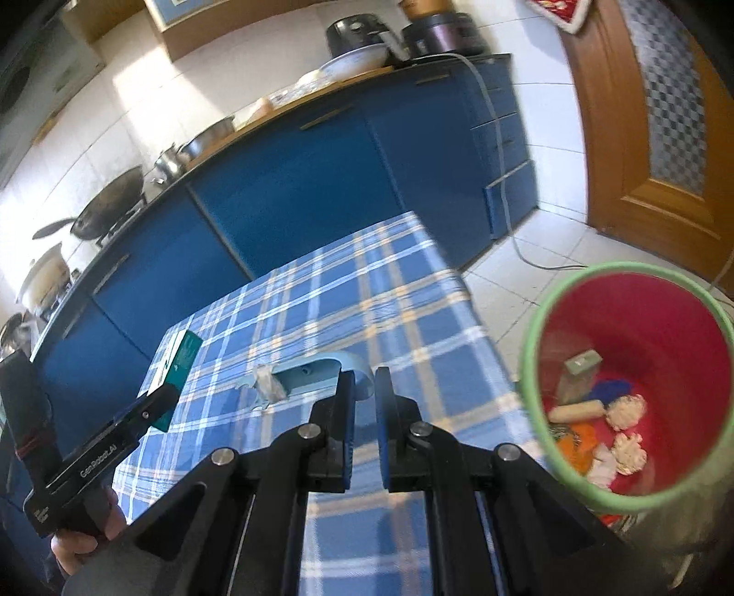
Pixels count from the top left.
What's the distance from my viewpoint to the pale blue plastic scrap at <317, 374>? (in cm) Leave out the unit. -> 14.3
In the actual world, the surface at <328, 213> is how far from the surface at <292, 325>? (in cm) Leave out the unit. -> 45.6
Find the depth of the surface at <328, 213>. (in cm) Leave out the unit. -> 70.4
